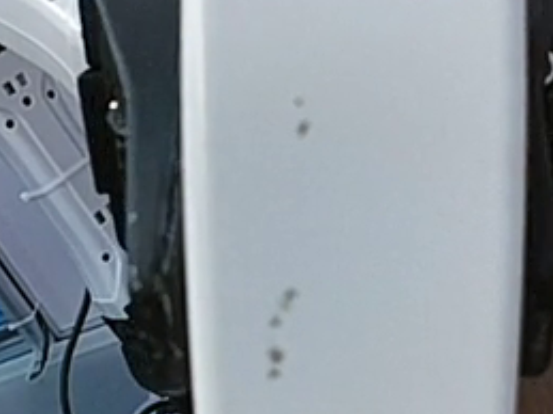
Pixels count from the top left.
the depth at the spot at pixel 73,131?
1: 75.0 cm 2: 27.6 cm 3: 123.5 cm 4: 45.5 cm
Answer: 4
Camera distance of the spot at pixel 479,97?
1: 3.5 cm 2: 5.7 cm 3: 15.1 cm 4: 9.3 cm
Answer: 2
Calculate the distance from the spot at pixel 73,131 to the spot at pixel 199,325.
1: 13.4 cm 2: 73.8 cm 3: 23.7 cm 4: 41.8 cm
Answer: 4
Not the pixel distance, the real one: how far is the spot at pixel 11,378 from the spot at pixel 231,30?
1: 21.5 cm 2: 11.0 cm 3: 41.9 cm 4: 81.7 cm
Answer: 4
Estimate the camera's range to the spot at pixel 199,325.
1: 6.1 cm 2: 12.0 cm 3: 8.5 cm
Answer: 1
